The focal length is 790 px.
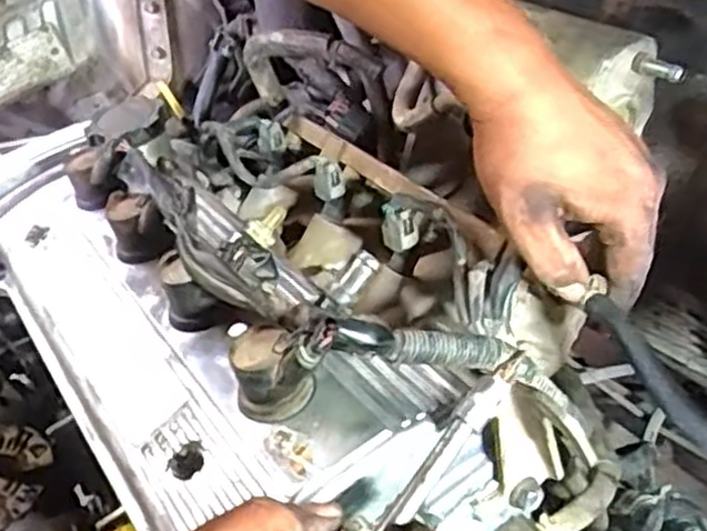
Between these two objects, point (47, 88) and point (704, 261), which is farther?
point (47, 88)

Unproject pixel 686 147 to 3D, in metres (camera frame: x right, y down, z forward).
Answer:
(0.235, -0.083, 0.559)

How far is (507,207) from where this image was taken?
407mm

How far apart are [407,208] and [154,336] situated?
0.574ft

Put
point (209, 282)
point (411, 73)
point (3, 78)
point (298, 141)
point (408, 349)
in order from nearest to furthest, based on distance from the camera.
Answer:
1. point (408, 349)
2. point (209, 282)
3. point (411, 73)
4. point (298, 141)
5. point (3, 78)

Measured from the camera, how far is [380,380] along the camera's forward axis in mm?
400

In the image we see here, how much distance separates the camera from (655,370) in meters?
0.401

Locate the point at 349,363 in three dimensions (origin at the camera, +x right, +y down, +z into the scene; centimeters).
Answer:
(-0.2, 5.1, 41.0)

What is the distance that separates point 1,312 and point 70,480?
0.298 meters

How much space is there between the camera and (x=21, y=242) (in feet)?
1.878

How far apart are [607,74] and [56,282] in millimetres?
384

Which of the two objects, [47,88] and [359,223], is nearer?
[359,223]

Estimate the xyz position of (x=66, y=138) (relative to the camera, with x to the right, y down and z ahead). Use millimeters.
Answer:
(-230, -102, 630)

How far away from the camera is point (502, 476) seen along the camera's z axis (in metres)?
0.402

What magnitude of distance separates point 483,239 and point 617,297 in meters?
0.089

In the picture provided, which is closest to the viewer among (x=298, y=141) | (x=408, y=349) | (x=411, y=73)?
(x=408, y=349)

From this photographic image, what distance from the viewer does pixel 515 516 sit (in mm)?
430

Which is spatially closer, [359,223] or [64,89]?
[359,223]

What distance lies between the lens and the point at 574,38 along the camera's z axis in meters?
0.519

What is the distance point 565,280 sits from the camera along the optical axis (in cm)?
41.2

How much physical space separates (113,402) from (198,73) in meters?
0.479

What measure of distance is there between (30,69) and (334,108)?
429 millimetres

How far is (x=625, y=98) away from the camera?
1.678 ft
